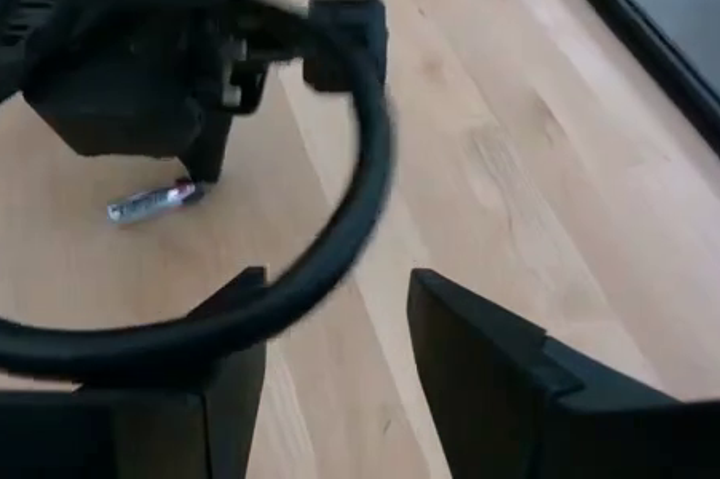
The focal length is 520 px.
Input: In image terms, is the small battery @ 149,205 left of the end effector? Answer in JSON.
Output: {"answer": true}
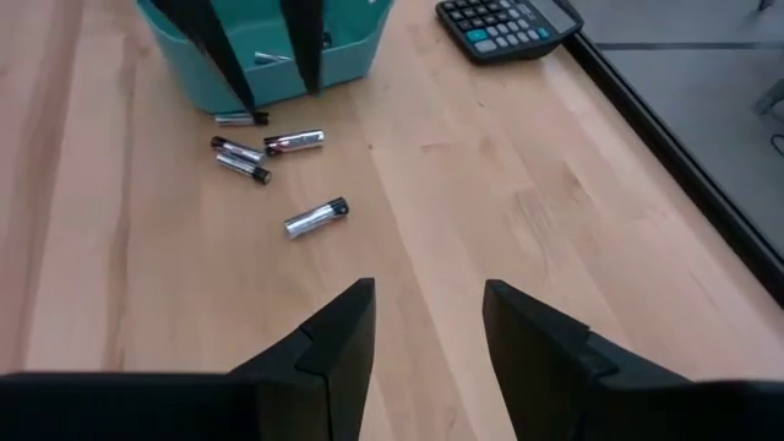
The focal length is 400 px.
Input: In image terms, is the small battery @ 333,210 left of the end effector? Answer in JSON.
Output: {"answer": true}
